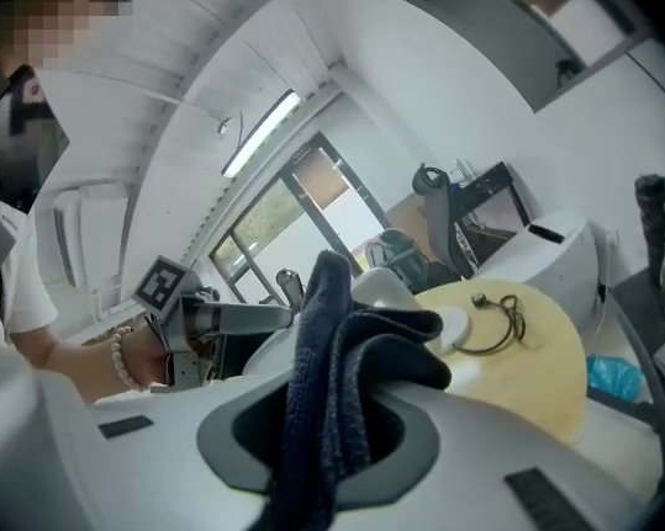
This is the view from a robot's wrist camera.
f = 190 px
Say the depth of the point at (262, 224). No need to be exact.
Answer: Looks like 329 cm.
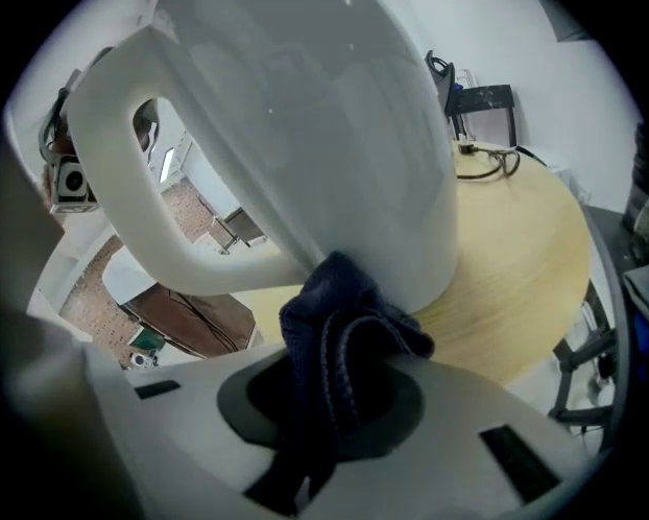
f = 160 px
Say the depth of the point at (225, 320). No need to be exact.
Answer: Looks like 85 cm.
